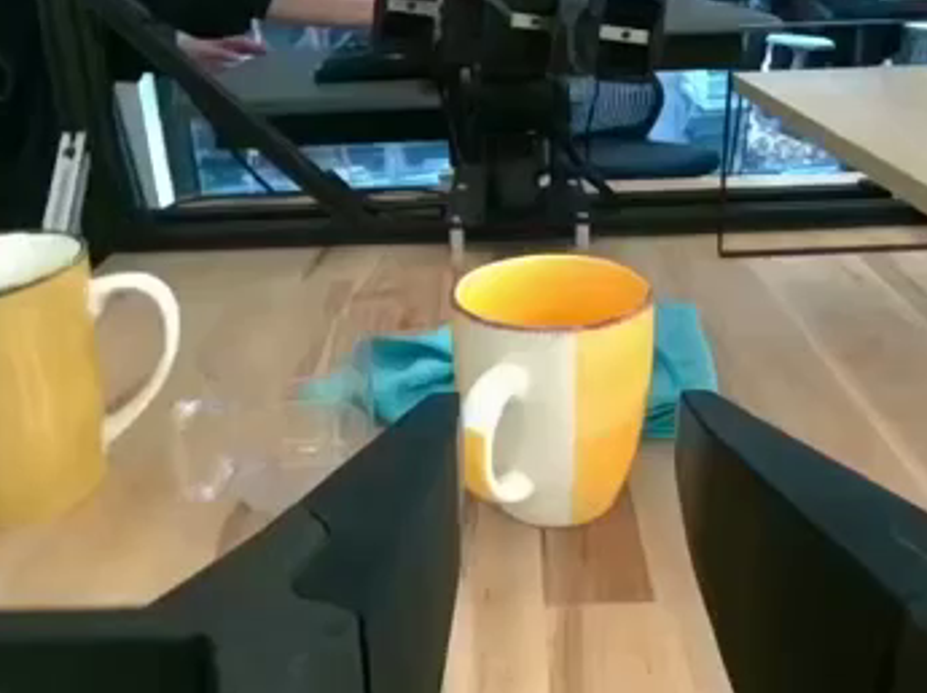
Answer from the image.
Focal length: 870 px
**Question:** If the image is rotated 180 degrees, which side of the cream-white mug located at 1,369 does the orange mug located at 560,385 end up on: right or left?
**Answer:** left

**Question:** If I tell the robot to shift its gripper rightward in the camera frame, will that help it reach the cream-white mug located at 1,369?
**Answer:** no

